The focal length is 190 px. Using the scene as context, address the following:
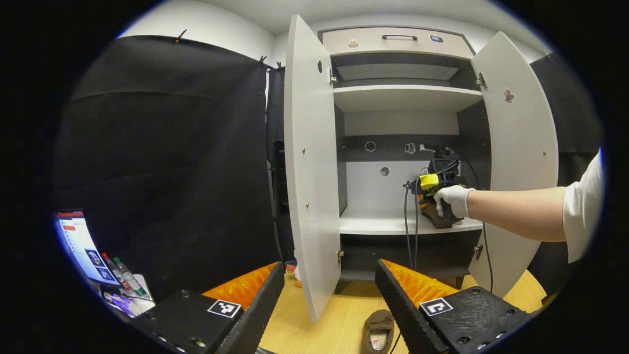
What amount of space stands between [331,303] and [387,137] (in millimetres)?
739

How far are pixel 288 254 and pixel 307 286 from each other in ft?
3.494

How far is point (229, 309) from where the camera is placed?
0.203 feet

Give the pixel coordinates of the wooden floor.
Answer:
(318, 330)

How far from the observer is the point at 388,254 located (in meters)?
0.586

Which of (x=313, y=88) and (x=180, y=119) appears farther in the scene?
(x=180, y=119)

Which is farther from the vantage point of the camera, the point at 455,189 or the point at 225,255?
the point at 225,255

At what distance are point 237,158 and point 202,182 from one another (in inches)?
9.85

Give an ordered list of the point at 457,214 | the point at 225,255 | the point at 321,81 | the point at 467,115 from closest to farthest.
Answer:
the point at 457,214 < the point at 321,81 < the point at 467,115 < the point at 225,255

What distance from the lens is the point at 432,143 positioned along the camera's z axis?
2.083 ft

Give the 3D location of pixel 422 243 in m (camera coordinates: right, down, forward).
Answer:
(0.438, 0.307, 0.619)

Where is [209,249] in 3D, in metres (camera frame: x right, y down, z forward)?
(-0.517, 0.385, 0.727)

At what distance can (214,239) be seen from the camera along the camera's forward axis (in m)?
0.762

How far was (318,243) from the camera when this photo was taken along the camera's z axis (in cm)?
33.9

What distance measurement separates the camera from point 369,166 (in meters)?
0.727

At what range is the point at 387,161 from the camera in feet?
2.302

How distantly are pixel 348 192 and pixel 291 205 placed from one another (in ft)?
1.732

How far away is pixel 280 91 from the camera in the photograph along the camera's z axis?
1.101m
